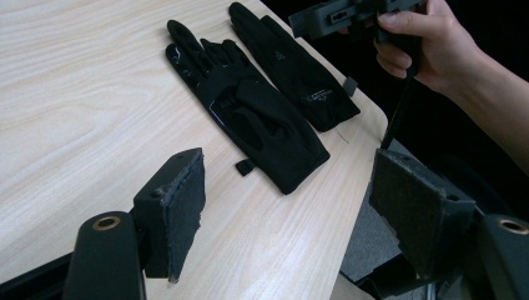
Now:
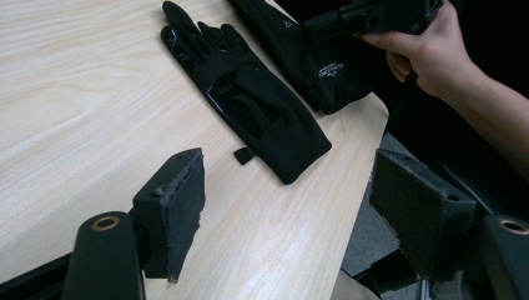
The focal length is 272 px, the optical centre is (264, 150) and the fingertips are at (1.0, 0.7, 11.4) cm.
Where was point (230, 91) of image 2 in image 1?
[231, 105]
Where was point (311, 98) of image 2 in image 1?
[306, 116]
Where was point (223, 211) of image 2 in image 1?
[225, 221]
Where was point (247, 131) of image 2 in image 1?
[248, 144]
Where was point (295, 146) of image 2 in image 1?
[294, 157]
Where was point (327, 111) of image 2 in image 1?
[322, 129]
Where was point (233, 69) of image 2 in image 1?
[235, 83]
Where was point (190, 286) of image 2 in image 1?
[193, 294]
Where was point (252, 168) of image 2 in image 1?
[253, 179]
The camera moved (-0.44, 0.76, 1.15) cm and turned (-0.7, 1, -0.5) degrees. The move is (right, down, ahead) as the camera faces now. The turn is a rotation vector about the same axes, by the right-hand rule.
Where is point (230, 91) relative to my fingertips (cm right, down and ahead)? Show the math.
Same point in image 1: (231, 105)
Lens distortion: small
Without the rotation = (231, 105) rotated by (0.7, -1, 0.5) degrees = (227, 101)
Shift in y = 101 - 91 = 10 px
Pixels from centre = 101 - 150 = -49 px
Depth = (focal length * move down - pixels from centre * move ahead) / shift = (272 * 0.76 - (-49) * 1.15) / 10 = (206.72 - (-56.35)) / 10 = 263.07 / 10 = 26.3 cm
Right of the camera ≈ -3.4 cm
Down from the camera ≈ -5.6 cm
From the fingertips = (right, down, depth) - fingertips = (-3.4, -5.6, 26.3) - (1.0, 0.7, 11.4) = (-4.4, -6.3, 14.9) cm
Between the fingers? no
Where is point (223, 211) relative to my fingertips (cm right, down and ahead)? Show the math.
Same point in image 1: (225, 221)
Lens distortion: small
Without the rotation = (225, 221) rotated by (0.7, -1, 0.5) degrees = (220, 217)
Shift in y = 217 - 211 = 6 px, too small to triangulate
Estimated depth ≈ 20.3 cm
Right of the camera = (x - centre x) * depth / focal length = (223 - 264) * 20.3 / 272 = -3.1 cm
Down from the camera = (y - centre y) * depth / focal length = (211 - 150) * 20.3 / 272 = 4.6 cm
From the fingertips = (right, down, depth) - fingertips = (-3.1, 4.6, 20.3) - (1.0, 0.7, 11.4) = (-4.1, 3.9, 8.9) cm
Between the fingers? no
